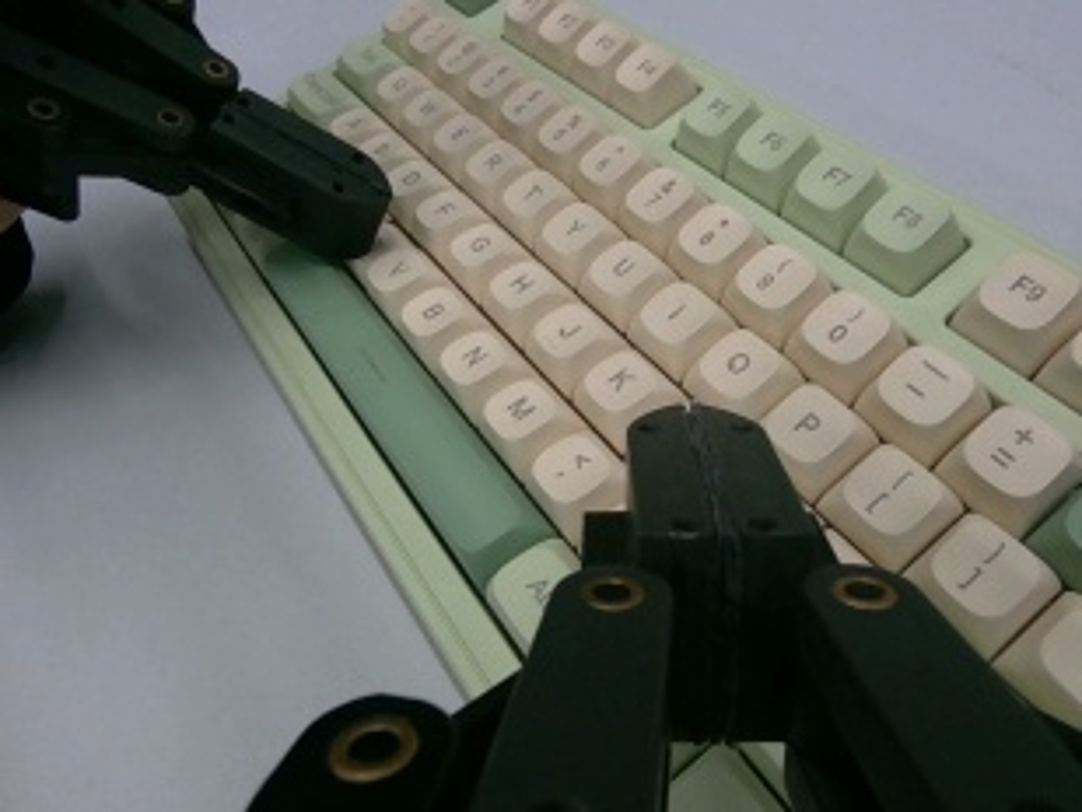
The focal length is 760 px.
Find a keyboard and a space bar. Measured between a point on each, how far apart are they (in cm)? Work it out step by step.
Keyboard: pixel (1069, 432), depth ≈ 13.0 cm
Space bar: pixel (481, 512), depth ≈ 14.5 cm
Offset in the image plane ≈ 10.5 cm
Depth offset = 14.5 - 13.0 = 1.5 cm
Straight-line distance = sqrt(offset in the image plane^2 + depth offset^2) = sqrt(10.5^2 + 1.5^2) = 10.6 cm
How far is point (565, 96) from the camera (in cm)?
21.4
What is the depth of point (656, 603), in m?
0.067
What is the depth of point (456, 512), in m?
0.146
